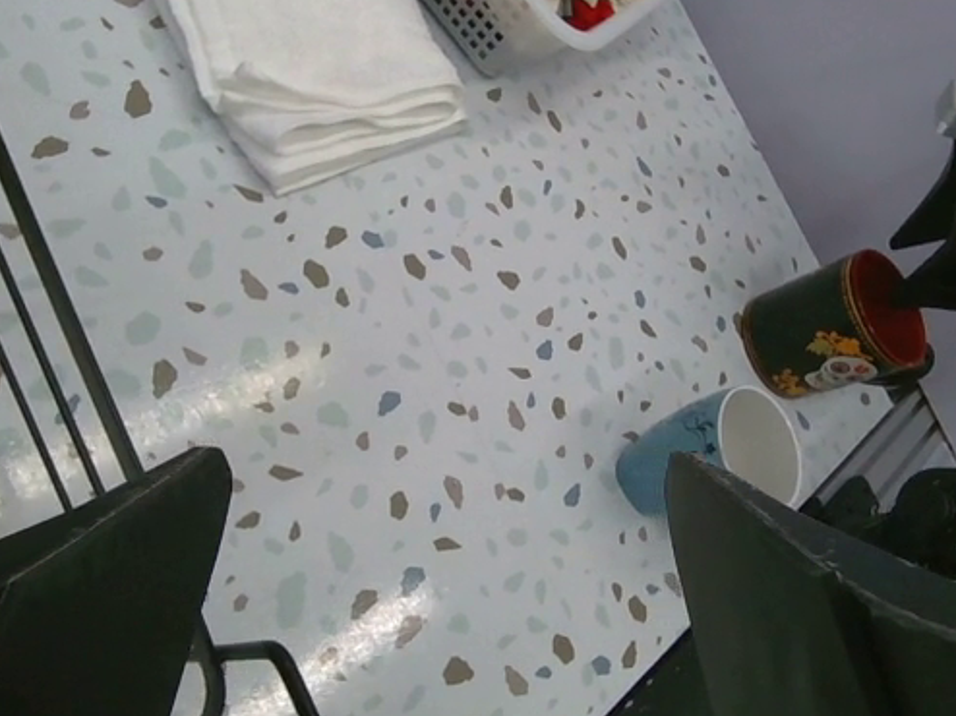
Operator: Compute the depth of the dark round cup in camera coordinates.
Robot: Roughly 61.7 cm
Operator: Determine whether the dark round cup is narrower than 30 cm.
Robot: Yes
